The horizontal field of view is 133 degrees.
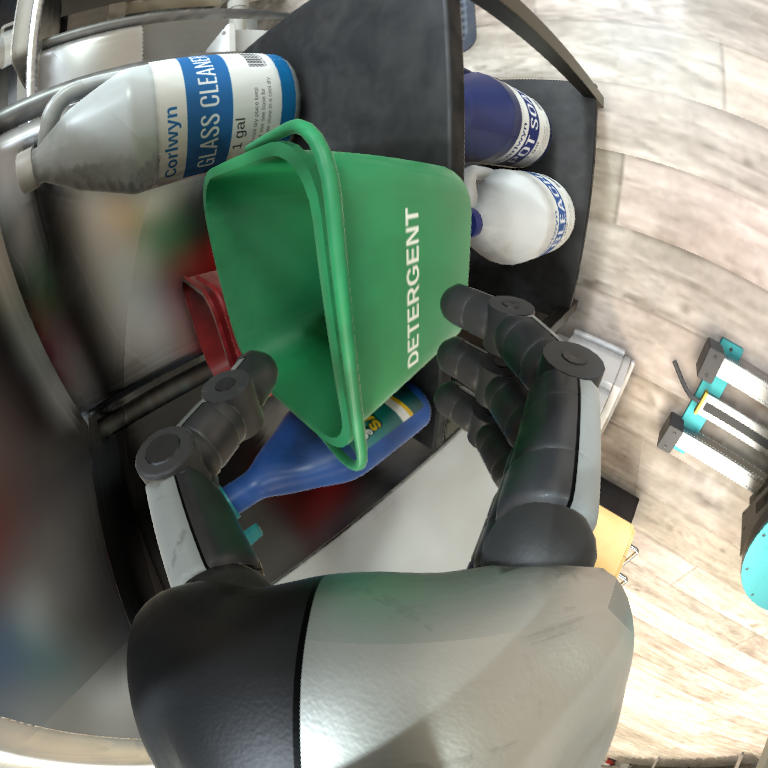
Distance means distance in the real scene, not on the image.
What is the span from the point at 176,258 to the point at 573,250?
67.8 cm

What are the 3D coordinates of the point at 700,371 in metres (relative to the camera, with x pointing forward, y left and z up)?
(0.434, -0.616, 0.024)

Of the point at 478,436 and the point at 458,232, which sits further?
the point at 458,232

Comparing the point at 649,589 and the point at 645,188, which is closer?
the point at 645,188

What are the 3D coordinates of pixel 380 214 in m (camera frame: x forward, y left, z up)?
(0.136, 0.002, 0.076)

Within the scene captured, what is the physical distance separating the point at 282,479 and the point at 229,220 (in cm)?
21.2

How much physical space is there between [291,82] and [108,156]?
0.187m

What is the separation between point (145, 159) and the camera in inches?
7.29

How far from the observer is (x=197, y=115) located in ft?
0.609

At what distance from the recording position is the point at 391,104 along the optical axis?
19.2cm

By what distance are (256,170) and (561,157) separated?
58.0 cm

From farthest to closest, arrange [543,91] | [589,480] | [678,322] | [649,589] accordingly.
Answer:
[649,589] → [678,322] → [543,91] → [589,480]

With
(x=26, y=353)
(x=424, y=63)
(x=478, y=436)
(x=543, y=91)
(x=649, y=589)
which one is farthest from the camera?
(x=649, y=589)

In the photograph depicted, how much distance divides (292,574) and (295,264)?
1.045 ft

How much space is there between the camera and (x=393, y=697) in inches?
0.77

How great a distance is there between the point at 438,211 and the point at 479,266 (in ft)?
1.995

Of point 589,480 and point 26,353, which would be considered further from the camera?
point 26,353

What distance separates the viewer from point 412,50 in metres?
0.152

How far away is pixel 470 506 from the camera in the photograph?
381 mm

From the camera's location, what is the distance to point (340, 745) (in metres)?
0.016

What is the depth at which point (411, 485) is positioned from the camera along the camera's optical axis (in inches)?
16.21

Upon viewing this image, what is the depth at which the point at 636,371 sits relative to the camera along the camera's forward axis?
600 mm

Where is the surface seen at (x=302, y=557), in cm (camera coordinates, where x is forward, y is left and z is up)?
(34.0, 9.4, -20.1)
